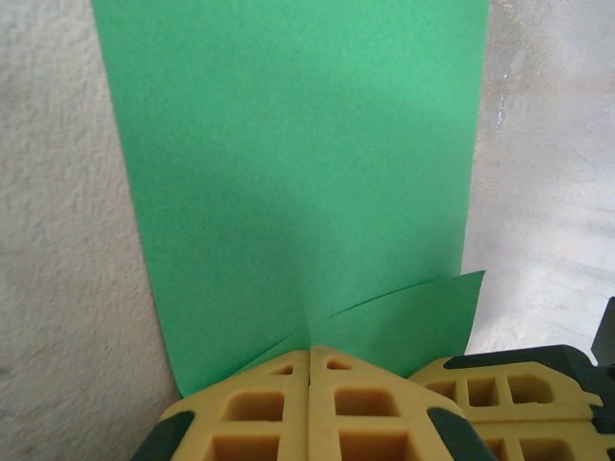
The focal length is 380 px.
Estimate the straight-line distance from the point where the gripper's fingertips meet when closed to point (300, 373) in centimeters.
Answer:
1.7

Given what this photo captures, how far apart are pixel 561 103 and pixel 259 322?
0.17m

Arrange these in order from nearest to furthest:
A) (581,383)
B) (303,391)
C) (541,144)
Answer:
1. (303,391)
2. (581,383)
3. (541,144)

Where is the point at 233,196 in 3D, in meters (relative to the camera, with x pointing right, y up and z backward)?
(-0.013, 0.006, -0.071)

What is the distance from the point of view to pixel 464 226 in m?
0.13

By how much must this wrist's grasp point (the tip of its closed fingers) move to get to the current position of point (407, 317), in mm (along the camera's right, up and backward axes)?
(32, 6, -24)

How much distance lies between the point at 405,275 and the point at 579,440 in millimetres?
55

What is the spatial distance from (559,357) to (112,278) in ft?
0.39

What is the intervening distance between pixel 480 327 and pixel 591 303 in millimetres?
205

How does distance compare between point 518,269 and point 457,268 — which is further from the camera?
point 518,269

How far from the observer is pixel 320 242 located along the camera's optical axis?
88mm

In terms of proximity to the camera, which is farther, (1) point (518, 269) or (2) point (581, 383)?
(1) point (518, 269)

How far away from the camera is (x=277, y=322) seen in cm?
8.5

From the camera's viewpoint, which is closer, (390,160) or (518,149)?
(390,160)

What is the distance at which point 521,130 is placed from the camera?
0.14 metres

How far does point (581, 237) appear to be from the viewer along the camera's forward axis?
23.3cm

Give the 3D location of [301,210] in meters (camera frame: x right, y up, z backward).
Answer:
(-0.001, 0.004, -0.082)

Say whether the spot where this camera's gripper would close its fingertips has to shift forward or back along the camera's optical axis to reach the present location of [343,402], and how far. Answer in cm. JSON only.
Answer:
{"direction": "back", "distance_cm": 2.1}

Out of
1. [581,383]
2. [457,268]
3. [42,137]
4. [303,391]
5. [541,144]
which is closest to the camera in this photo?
[42,137]

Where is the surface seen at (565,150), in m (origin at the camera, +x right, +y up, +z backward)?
(0.126, 0.037, -0.178)

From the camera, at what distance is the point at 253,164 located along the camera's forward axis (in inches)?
2.84

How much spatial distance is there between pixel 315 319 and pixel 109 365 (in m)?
0.05

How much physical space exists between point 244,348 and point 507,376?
0.253 ft

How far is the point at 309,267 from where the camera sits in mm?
88

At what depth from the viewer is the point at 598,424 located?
3.45 inches

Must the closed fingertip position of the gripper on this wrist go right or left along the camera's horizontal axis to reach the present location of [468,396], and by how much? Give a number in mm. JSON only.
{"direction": "right", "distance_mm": 49}

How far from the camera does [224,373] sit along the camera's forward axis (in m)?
0.08
